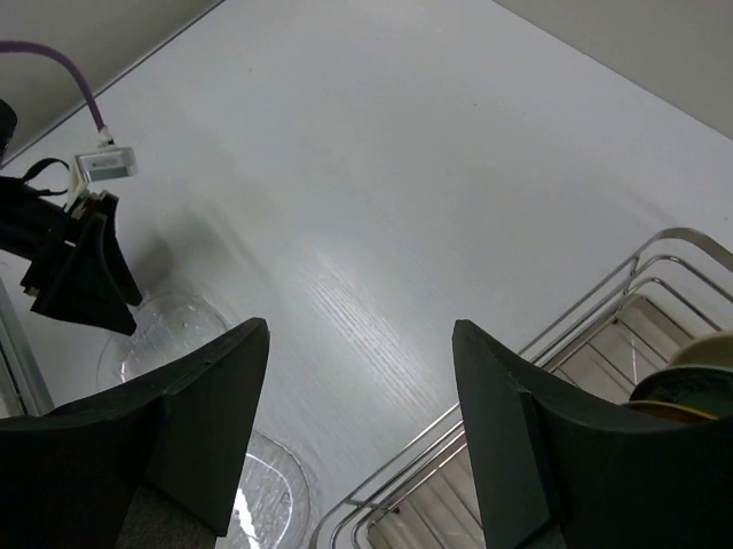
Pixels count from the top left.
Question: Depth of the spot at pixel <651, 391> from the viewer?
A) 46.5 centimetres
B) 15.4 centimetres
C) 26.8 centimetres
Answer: C

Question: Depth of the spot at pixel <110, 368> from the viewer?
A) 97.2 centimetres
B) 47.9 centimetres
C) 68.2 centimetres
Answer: B

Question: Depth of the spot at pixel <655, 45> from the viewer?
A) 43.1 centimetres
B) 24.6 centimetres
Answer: A

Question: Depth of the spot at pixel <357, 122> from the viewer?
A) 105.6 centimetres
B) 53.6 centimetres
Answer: B

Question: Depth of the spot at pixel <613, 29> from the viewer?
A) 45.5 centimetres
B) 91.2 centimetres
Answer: A

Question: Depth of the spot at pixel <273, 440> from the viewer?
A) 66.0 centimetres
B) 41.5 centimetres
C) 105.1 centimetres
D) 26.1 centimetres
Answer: B

